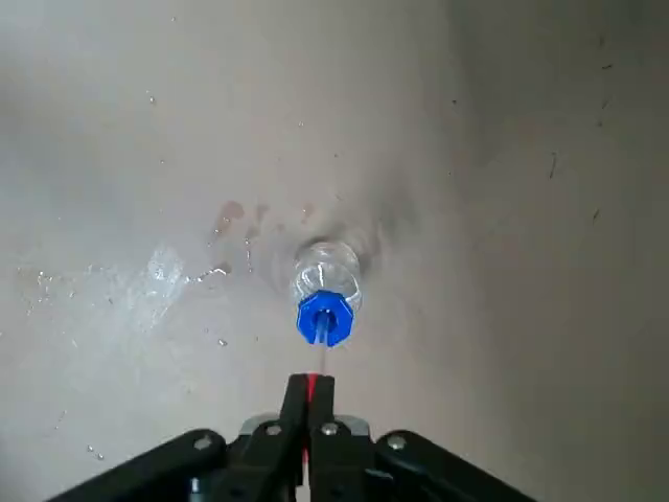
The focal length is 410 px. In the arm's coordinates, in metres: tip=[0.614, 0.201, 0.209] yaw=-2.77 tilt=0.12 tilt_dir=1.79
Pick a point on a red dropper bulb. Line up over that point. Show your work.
Red dropper bulb: at (310, 385)
Spot straight below the gripper: (325, 305)
Gap right in the image ≈ 0.000 m
Gap up in the image ≈ 0.014 m, after correcting for the viewing angle (in raw pixels, the point is below the landing spot)
Image right, in the arm's axes = (cos(yaw), sin(yaw)) = (cos(-2.77), sin(-2.77)) = (-0.932, -0.363)
Image up, in the arm's axes = (-sin(yaw), cos(yaw)) = (0.363, -0.932)
Move = gap right · image right + gap up · image up = 0.000 · (-0.932, -0.363) + 0.014 · (0.363, -0.932) = (0.005, -0.013) m
Target = tip + move = (0.614, 0.201) + (0.005, -0.013) = (0.619, 0.188) m
Distance to move = √(0.005² + (-0.013)²) = 0.014 m
Lined up to begin with (within 0.02 m)? 0.014 < 0.02, so yes
